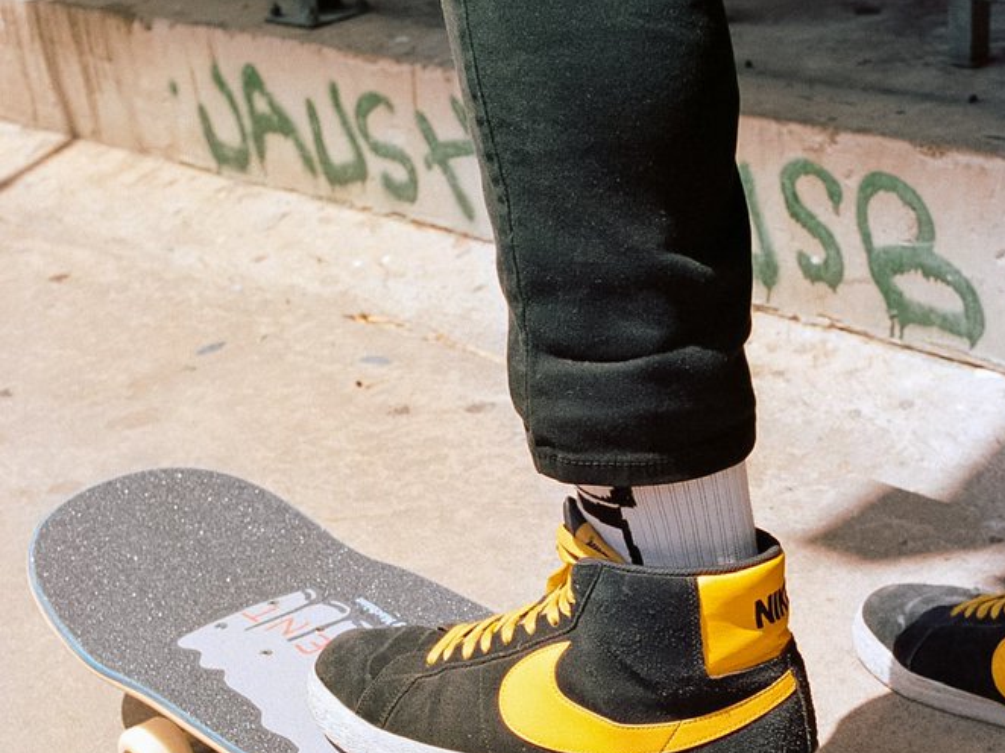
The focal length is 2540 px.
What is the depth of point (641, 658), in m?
1.451
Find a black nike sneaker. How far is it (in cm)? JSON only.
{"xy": [592, 696], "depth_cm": 147.7}
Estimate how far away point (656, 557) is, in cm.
146.2
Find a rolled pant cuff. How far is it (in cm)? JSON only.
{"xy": [645, 463], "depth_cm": 136.8}
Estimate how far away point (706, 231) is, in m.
1.353
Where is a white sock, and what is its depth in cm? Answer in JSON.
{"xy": [676, 519], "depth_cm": 144.3}
